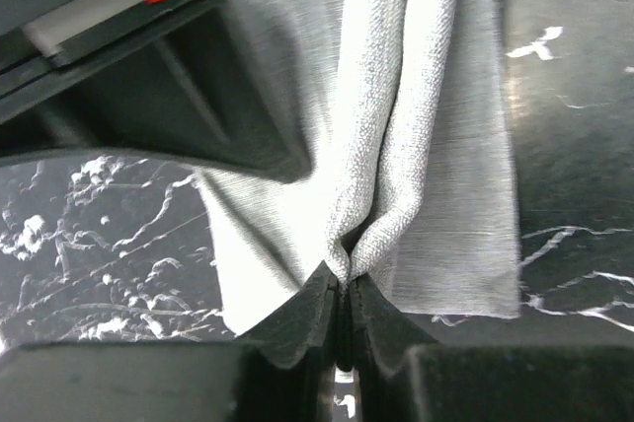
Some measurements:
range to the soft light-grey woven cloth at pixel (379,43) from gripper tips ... 3 inches.
